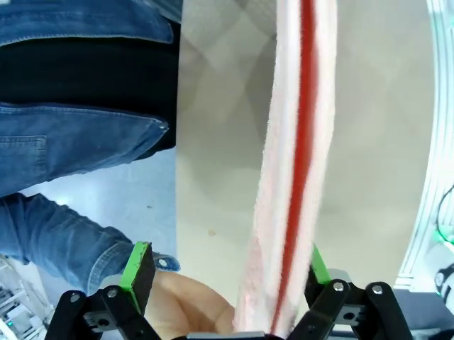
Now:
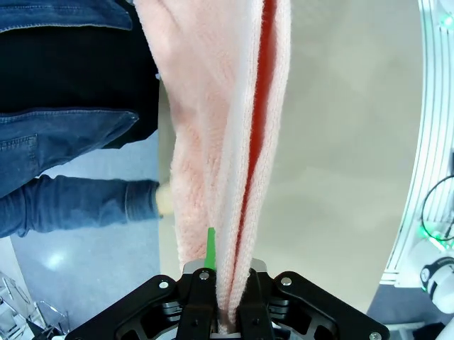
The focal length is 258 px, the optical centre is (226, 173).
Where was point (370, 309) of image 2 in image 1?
hidden
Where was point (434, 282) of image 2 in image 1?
[448, 286]
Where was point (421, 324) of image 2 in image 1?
[437, 330]
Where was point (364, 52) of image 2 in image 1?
[375, 56]
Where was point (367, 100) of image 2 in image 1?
[379, 104]
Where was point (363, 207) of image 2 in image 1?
[377, 211]
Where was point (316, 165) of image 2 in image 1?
[331, 169]
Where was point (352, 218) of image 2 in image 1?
[366, 222]
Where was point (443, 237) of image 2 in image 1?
out of view
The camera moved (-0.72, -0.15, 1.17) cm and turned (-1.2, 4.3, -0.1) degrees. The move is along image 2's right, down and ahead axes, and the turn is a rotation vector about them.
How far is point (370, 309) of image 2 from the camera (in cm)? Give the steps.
In image 1: hidden, so can't triangulate
Estimated depth ~ 156.9 cm
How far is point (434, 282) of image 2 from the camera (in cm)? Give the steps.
In image 1: (448, 286)
Lens distortion: too large to triangulate
Estimated depth ~ 47.3 cm
